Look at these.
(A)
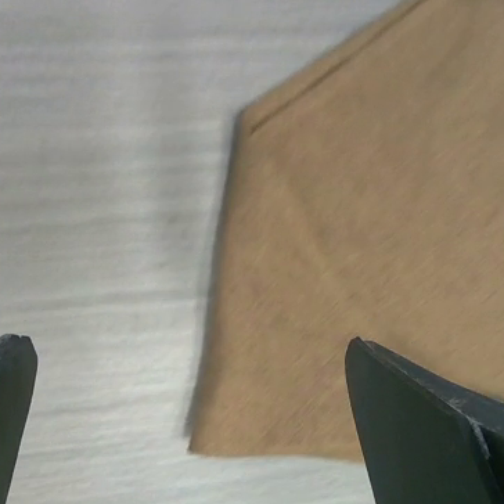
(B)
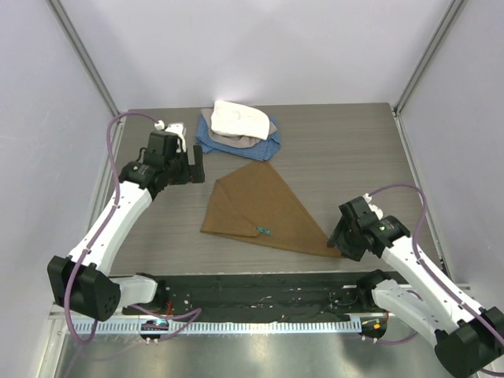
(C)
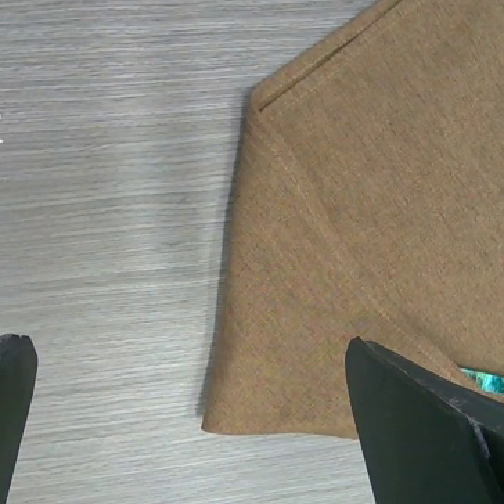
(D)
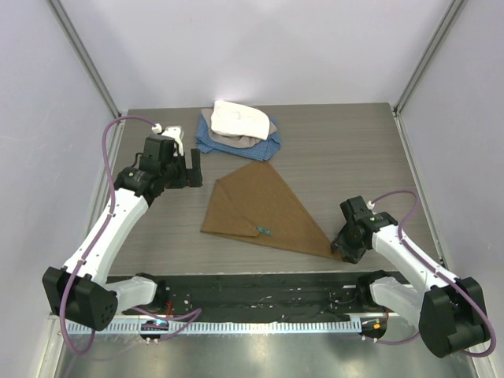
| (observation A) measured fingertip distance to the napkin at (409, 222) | 25 centimetres. |
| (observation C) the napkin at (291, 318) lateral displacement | Right 6 centimetres. |
